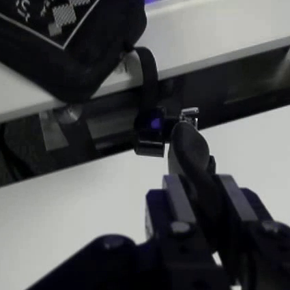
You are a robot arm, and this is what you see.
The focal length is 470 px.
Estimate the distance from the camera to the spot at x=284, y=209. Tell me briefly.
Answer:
Roughly 49.7 cm from the viewpoint.
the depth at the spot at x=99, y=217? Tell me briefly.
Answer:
Depth: 49.4 cm.
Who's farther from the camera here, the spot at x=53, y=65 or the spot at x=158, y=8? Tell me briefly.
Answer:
That's the spot at x=158, y=8.
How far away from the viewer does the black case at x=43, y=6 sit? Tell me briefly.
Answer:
It's 47.5 cm away.
